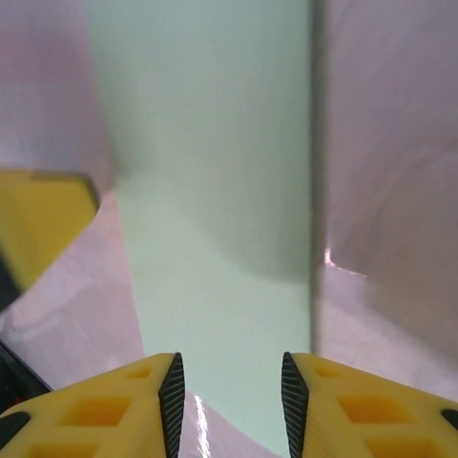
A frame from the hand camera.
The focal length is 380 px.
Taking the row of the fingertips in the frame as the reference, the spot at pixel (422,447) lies below it.
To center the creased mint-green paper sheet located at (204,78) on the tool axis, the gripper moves 8 mm left and 64 mm up.
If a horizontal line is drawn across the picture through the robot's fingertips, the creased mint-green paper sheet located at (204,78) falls above it.
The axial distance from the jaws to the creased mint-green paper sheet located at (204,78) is 53 mm.
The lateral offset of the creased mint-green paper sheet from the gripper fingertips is 8 mm left.
